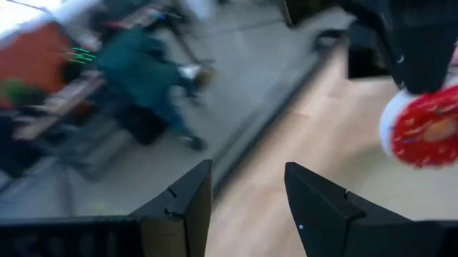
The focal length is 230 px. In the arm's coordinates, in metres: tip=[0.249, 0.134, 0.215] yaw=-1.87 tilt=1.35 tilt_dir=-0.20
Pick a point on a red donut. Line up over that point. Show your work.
Red donut: at (429, 128)
Where the gripper would land: below the picture
Error right in the picture ~ 0.078 m
Error up in the picture ~ 0.002 m
Picture right, in the arm's axes = (cos(yaw), sin(yaw)) = (cos(-1.87), sin(-1.87)) = (-0.295, -0.956)
Picture up, in the arm's axes = (-sin(yaw), cos(yaw)) = (0.956, -0.295)
Move = error right * picture right + error up * picture up = 0.078 * (-0.295, -0.956) + 0.002 * (0.956, -0.295) = (-0.021, -0.075) m
Goal = tip + move = (0.249, 0.134) + (-0.021, -0.075) = (0.228, 0.059) m
Length of the move = sqrt((-0.021)**2 + (-0.075)**2) = 0.078 m
Already lined up (within 0.02 m)? 0.078 >= 0.02, so no
